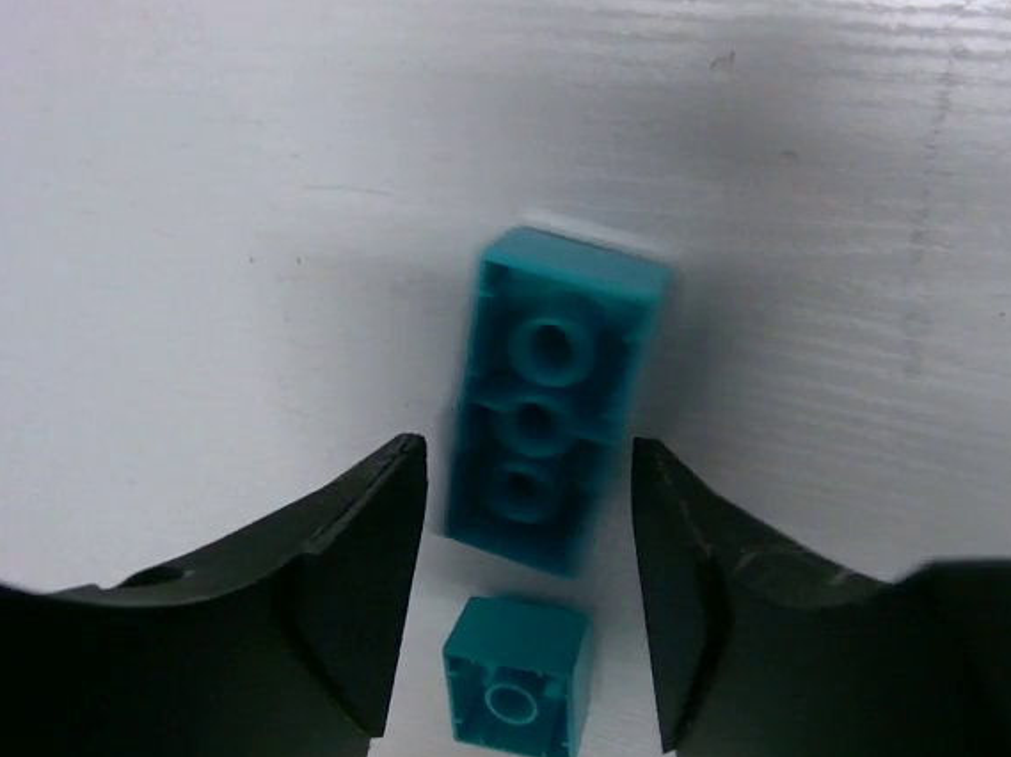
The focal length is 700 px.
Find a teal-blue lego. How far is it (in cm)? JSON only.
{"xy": [516, 656], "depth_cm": 16.1}
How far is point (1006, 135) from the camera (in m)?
0.113
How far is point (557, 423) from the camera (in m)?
0.138
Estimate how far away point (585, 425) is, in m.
0.134
